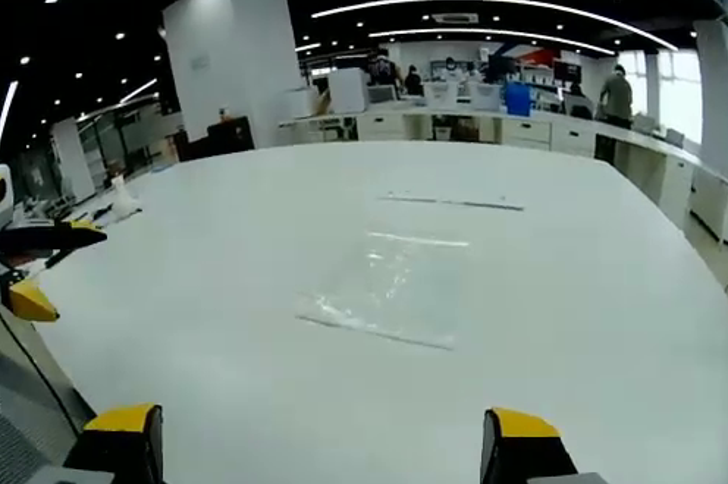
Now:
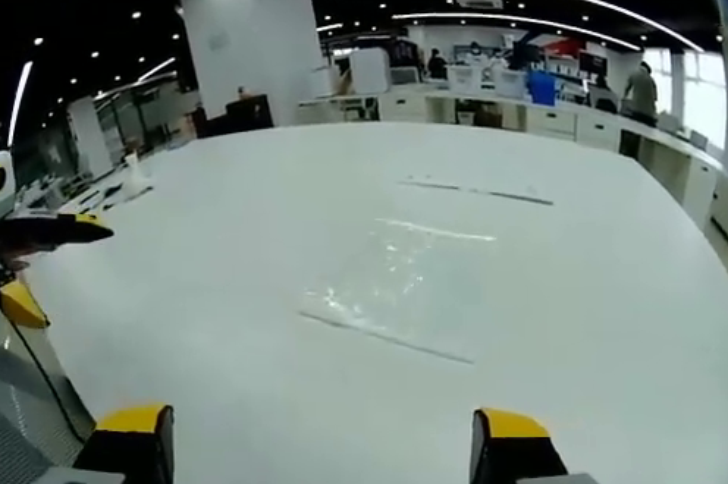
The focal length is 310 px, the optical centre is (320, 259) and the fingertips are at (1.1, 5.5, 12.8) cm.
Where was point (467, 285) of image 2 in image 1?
[448, 286]
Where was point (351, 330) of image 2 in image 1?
[343, 329]
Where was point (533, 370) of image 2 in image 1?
[515, 359]
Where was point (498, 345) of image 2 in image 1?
[480, 338]
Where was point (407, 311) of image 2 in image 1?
[393, 311]
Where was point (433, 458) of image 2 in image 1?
[432, 451]
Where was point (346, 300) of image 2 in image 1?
[337, 304]
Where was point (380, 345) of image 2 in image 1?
[371, 340]
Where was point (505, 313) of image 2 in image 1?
[485, 309]
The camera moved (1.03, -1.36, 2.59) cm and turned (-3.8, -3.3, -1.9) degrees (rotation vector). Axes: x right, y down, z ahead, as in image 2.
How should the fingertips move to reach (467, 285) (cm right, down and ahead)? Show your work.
In image 1: (448, 286)
Lens distortion: small
Without the rotation = (448, 286) rotated by (3.8, 3.3, 1.9) degrees = (468, 270)
Disparity in y = 270 - 285 = -15 px
Pixels from centre = 270 - 259 = 11 px
Depth = (focal length · move down - pixels from centre · move ahead) / disparity = (310 · (-1.36) - 11 · 2.59) / (-15) = (-421.6 - 28.49) / (-15) = -450.09 / (-15) = 30.0 cm
Right of the camera ≈ 15.5 cm
Down from the camera ≈ 2.8 cm
From the fingertips = (right, down, depth) - fingertips = (15.5, 2.8, 30.0) - (1.1, 5.5, 12.8) = (14.4, -2.7, 17.2) cm
Would the fingertips close on that exact spot? no
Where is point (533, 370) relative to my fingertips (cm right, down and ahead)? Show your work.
In image 1: (515, 359)
Lens distortion: too large to triangulate
Depth by eye ≈ 20.1 cm
Right of the camera ≈ 17.7 cm
Down from the camera ≈ 9.3 cm
From the fingertips = (right, down, depth) - fingertips = (17.7, 9.3, 20.1) - (1.1, 5.5, 12.8) = (16.6, 3.8, 7.3) cm
Would the fingertips close on that exact spot? no
